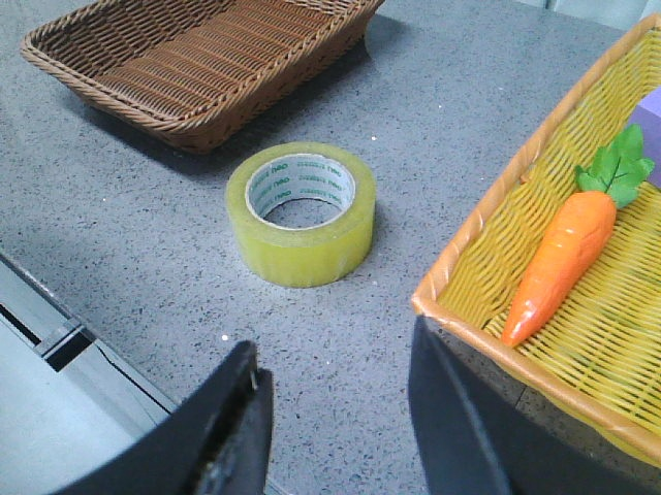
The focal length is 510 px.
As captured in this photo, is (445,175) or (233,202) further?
(445,175)

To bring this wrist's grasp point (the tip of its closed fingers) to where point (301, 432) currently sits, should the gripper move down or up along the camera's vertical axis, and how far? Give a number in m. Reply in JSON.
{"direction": "down", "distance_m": 0.086}

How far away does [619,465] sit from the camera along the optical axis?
28.7 cm

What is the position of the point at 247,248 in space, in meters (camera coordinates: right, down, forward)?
(-0.057, 0.009, 0.362)

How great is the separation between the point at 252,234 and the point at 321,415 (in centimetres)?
12.5

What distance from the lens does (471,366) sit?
0.329m

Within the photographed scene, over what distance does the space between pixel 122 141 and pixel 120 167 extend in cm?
3.8

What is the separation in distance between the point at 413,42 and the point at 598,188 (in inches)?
12.07

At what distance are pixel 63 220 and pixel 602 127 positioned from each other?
0.456 m

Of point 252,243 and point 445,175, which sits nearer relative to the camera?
point 252,243

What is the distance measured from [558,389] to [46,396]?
1.219m

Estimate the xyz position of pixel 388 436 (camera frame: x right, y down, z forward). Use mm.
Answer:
(36, 119, 302)

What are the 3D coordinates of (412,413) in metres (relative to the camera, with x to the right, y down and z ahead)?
(0.019, 0.039, 0.112)

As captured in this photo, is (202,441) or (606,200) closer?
(202,441)

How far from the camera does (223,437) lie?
7.9 centimetres

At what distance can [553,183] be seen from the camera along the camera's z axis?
0.390 meters

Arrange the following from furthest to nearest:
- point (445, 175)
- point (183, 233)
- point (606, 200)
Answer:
point (445, 175) > point (183, 233) > point (606, 200)

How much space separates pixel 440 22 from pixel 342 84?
179mm

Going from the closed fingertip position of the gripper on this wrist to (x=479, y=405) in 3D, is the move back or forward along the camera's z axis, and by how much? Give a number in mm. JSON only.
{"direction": "back", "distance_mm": 35}

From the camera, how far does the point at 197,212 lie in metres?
0.428

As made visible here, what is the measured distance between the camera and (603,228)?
351 mm

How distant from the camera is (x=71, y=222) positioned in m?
0.424

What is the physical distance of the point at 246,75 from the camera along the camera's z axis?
0.537 meters

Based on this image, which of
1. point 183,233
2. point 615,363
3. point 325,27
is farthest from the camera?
point 325,27

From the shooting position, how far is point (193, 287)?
37.8 centimetres

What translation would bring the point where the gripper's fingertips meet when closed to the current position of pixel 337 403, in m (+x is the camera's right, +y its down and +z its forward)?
(0.003, 0.072, 0.199)

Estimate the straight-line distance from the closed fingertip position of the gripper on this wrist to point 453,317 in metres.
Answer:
0.169
